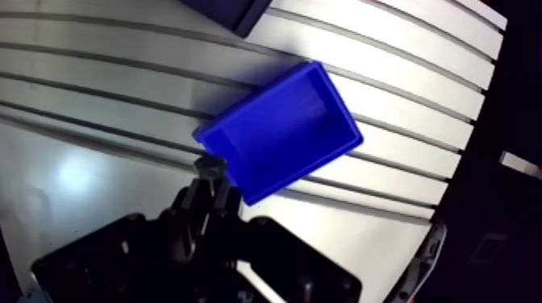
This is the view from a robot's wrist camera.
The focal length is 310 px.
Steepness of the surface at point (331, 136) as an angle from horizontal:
86 degrees
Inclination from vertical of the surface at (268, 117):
88 degrees
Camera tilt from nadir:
20 degrees
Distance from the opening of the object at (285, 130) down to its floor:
3 inches
